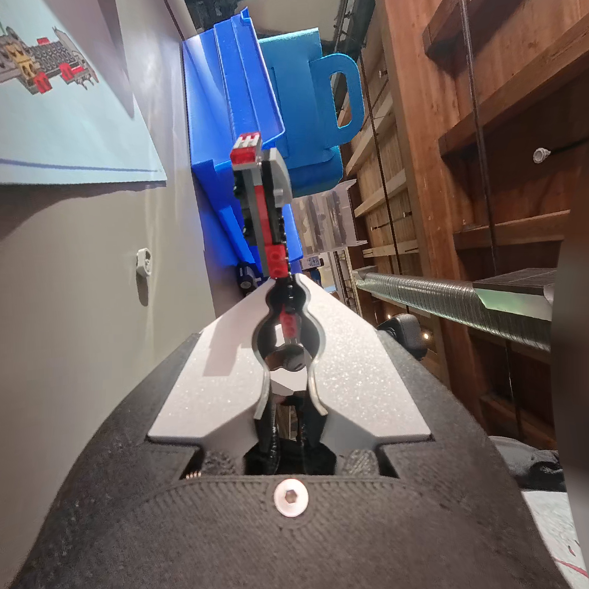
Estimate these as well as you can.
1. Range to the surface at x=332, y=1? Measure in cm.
About 474.7 cm.
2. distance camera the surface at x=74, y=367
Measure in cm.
That's 8.9 cm.
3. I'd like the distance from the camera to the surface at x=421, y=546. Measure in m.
Approximately 0.043 m.
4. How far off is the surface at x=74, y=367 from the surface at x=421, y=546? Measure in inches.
Around 4.1 in.
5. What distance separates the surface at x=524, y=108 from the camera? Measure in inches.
Estimated at 108.0 in.
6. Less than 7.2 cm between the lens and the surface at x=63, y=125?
No
